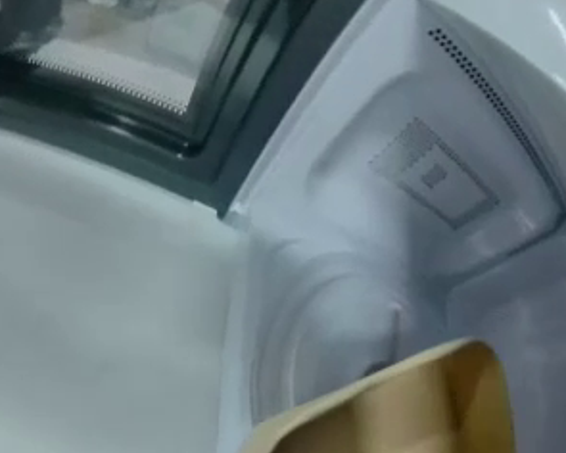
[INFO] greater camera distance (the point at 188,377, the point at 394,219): point at 394,219
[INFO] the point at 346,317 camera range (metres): 0.241
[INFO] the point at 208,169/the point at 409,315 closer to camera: point at 208,169
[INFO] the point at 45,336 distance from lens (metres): 0.142
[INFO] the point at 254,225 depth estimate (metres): 0.253
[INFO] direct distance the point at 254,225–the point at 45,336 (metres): 0.182
